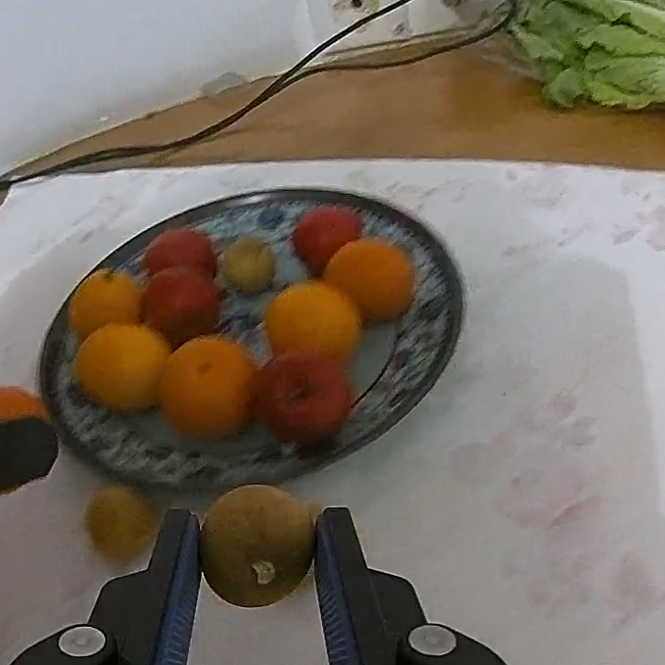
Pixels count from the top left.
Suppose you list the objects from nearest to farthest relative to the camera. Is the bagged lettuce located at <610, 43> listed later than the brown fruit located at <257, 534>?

yes

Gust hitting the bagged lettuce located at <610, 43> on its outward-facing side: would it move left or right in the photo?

left

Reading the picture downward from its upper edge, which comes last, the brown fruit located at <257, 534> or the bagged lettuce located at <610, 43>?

the brown fruit

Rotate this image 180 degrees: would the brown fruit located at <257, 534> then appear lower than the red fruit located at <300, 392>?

no

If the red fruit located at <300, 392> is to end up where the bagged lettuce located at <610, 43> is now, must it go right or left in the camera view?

right

